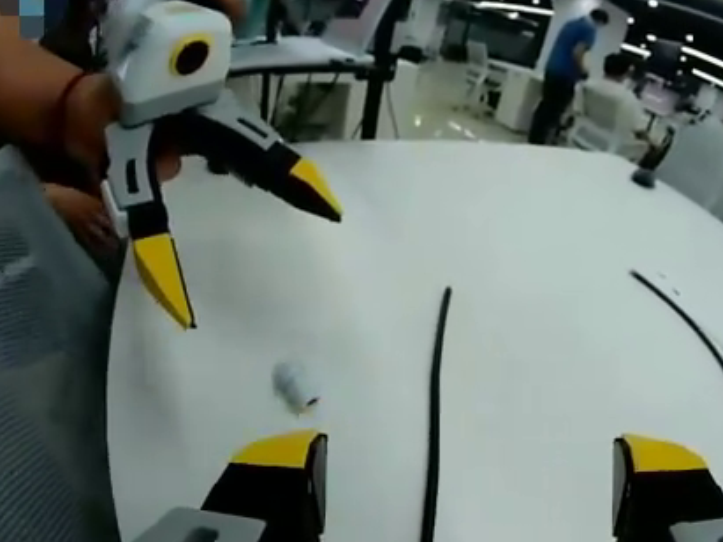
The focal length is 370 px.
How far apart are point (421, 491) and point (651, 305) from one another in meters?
0.353

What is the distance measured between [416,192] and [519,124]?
148.58 inches

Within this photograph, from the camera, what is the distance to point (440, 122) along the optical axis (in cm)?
365.8

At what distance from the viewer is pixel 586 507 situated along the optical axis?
169 mm

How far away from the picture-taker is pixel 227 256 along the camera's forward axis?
0.350 meters

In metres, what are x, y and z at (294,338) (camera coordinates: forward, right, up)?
(0.278, -0.052, -0.051)

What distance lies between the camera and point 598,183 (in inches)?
25.76

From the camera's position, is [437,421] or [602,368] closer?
[437,421]

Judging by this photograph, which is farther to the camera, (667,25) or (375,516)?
(667,25)

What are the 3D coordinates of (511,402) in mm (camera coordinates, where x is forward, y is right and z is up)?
(240, 103, -96)

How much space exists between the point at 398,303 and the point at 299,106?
2.110 m

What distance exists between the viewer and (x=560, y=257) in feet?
1.321

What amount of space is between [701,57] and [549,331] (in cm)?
591.3

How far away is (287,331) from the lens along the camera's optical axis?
0.283 meters

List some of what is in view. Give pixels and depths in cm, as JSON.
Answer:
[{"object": "gland", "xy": [298, 382], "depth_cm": 24.6}]

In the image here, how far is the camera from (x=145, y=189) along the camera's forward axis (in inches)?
6.89

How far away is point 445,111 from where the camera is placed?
4.053m

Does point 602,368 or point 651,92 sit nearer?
point 602,368
